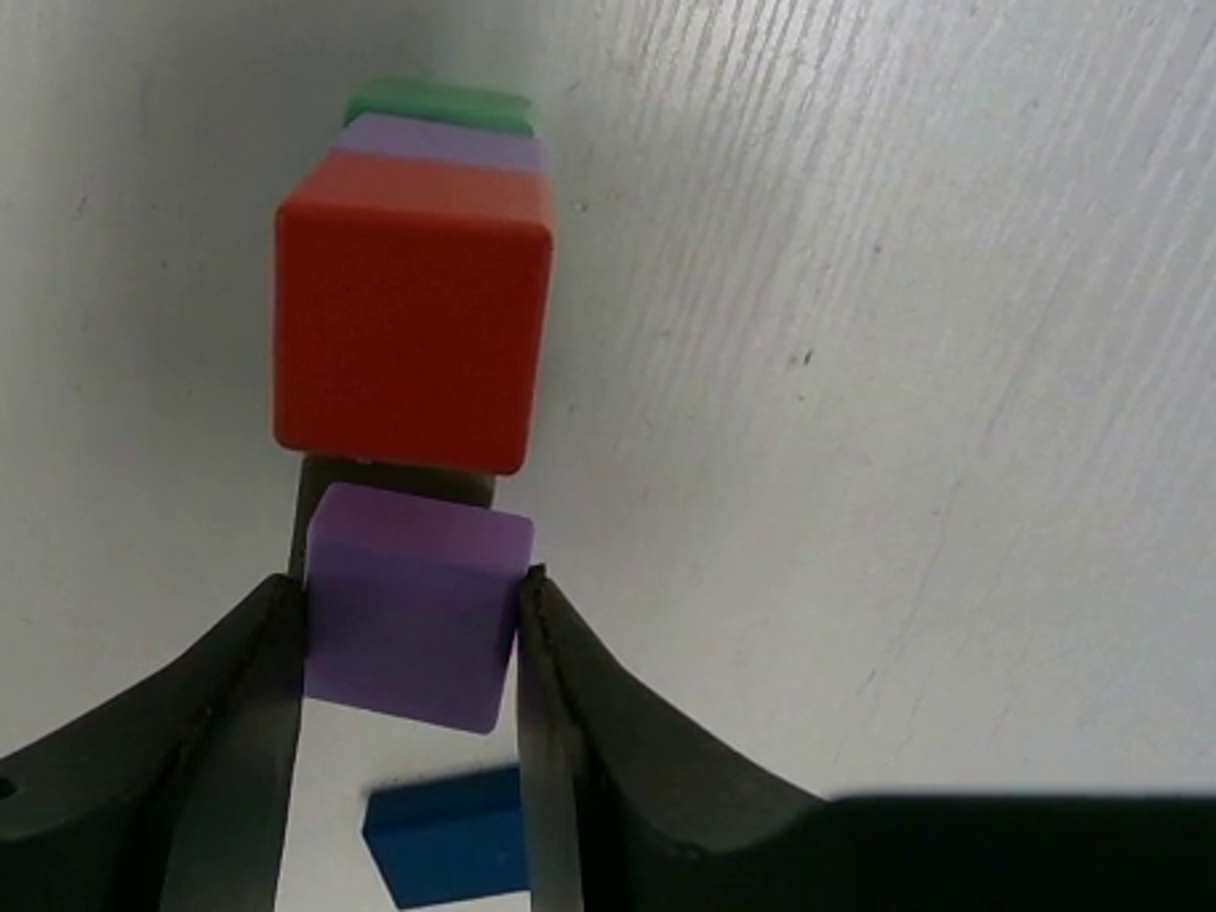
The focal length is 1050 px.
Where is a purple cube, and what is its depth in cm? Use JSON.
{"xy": [412, 577], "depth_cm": 14.1}
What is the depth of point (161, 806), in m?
0.07
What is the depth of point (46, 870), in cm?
5.4
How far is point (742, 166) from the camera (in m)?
0.19
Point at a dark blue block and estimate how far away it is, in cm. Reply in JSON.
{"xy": [446, 838], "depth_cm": 25.6}
